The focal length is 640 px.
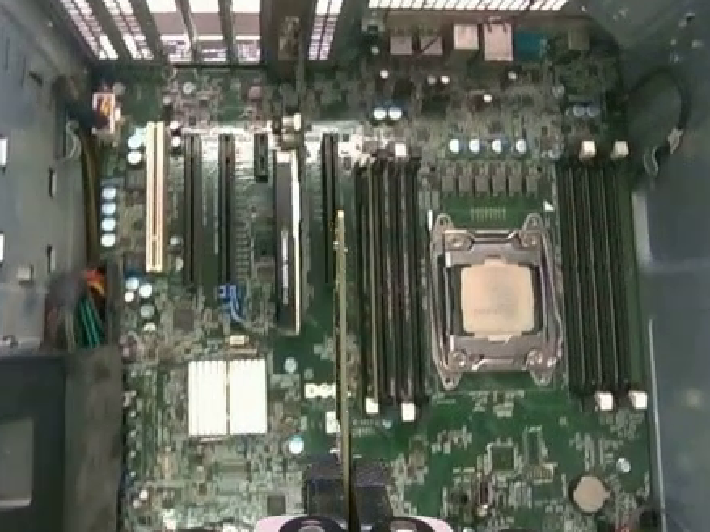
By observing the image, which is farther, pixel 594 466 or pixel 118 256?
pixel 594 466

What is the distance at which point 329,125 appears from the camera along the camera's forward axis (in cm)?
38.6

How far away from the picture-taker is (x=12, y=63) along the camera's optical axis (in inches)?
10.02

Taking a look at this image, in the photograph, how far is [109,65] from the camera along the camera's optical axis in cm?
36.5

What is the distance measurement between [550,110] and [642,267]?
11.1cm

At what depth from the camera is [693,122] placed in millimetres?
357

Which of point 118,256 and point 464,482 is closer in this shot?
point 118,256

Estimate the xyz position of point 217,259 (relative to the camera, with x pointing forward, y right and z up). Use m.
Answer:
(0.370, -0.081, 0.004)

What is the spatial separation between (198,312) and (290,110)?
13.3cm

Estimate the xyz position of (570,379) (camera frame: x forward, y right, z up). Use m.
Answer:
(0.392, 0.126, -0.067)

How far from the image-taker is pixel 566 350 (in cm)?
39.4

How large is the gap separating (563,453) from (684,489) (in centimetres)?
6.4

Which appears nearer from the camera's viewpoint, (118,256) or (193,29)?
(193,29)

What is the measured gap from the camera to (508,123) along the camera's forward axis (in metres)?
0.401

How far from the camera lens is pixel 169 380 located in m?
0.362

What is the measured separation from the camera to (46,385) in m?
0.238

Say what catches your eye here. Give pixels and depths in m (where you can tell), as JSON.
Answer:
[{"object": "ram", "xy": [340, 346]}, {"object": "processor socket", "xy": [497, 301], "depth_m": 0.385}]

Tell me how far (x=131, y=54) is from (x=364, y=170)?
15.0 cm
